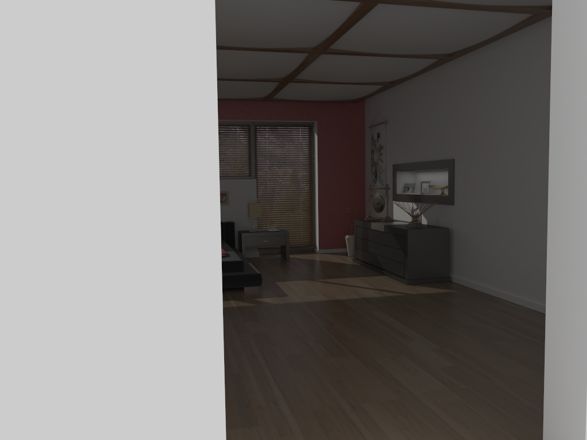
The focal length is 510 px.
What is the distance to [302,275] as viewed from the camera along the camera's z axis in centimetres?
624

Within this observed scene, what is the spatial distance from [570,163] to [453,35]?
284 cm

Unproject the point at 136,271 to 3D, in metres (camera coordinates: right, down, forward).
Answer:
(-0.41, 0.14, 1.34)

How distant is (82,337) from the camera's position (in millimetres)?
1321

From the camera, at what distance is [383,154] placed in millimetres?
7445

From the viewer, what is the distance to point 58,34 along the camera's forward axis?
1.26 meters

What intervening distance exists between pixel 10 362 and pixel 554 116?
1870 mm

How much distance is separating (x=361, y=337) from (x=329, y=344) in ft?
0.94

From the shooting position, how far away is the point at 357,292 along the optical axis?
5218 millimetres

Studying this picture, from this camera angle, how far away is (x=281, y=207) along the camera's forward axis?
8159 millimetres

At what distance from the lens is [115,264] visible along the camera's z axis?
1327 mm

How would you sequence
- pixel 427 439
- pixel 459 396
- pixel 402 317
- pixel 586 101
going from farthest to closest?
pixel 402 317 → pixel 459 396 → pixel 427 439 → pixel 586 101

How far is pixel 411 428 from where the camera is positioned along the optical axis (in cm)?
233

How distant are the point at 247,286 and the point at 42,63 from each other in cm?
422

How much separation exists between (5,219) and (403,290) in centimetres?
450

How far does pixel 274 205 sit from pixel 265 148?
2.98 feet

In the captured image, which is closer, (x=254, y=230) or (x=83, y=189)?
(x=83, y=189)

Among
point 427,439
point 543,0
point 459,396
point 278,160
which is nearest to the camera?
point 427,439

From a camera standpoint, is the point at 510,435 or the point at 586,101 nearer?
the point at 586,101

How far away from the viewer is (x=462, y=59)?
540cm

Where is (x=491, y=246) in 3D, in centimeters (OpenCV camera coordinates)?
(195, 26, 500)

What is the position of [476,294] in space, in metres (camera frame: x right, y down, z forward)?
(1.81, 0.74, 5.03)

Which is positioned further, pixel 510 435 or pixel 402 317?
pixel 402 317
